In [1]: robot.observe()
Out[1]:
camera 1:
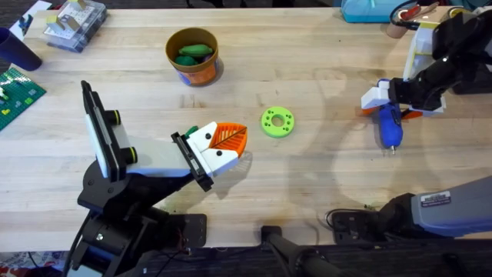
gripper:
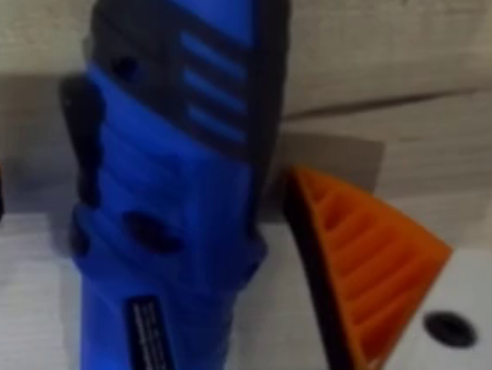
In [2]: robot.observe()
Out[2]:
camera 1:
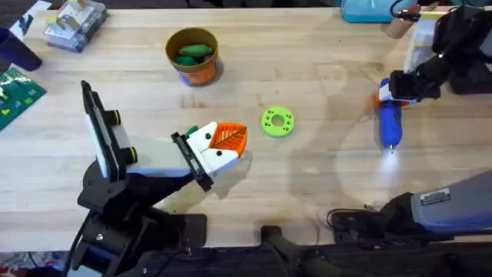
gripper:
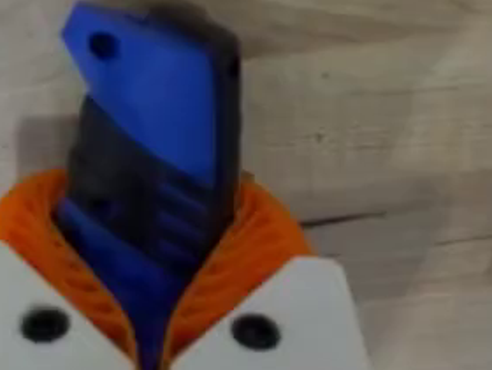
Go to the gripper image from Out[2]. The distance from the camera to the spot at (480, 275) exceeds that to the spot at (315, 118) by 4 centimetres.
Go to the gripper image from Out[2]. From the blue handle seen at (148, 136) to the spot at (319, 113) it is 6 centimetres.
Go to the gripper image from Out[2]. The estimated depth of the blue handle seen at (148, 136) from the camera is 16 centimetres.
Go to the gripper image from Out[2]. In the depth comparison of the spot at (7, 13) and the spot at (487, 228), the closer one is the spot at (7, 13).
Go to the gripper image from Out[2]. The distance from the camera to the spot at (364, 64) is 19 centimetres.
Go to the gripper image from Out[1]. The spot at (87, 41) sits 17 centimetres from the camera.
